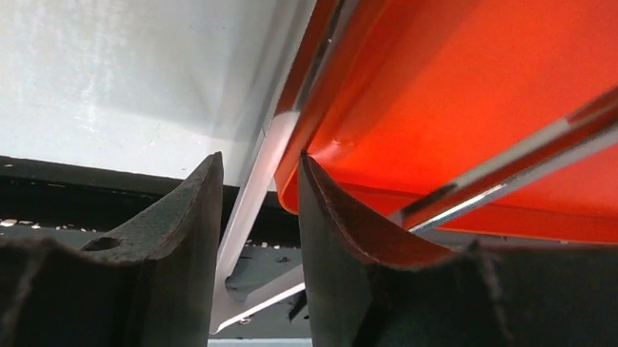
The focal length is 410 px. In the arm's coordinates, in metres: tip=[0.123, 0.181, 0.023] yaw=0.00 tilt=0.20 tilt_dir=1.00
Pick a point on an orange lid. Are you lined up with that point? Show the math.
Orange lid: at (505, 62)
Spot straight below the gripper: (256, 140)
Error right in the picture ≈ 0.094 m
Error up in the picture ≈ 0.027 m
Picture right, in the arm's axes = (cos(yaw), sin(yaw)) = (cos(0.00), sin(0.00)) = (1.000, 0.000)
Picture up, in the arm's axes = (-sin(yaw), cos(yaw)) = (0.000, 1.000)
Move = error right · picture right + error up · picture up = 0.094 · (1.000, 0.000) + 0.027 · (0.000, 1.000) = (0.094, 0.027) m
Target = tip + move = (0.123, 0.181) + (0.094, 0.027) = (0.217, 0.208) m
Distance to move = √(0.094² + 0.027²) = 0.098 m
Lined up (within 0.02 m)? 0.098 ≥ 0.02, so no
